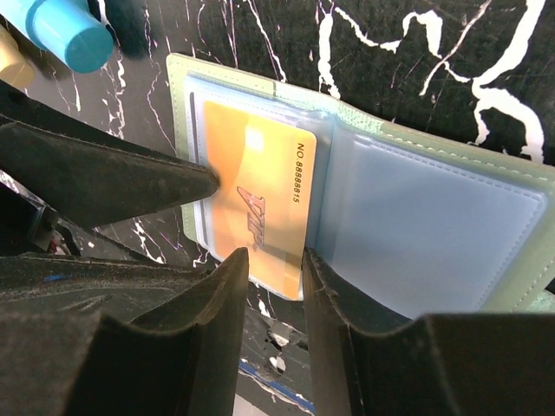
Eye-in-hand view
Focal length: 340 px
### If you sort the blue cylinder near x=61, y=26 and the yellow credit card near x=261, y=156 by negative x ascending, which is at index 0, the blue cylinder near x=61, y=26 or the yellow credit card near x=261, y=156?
the yellow credit card

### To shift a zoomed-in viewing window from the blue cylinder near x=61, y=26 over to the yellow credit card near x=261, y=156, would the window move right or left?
right

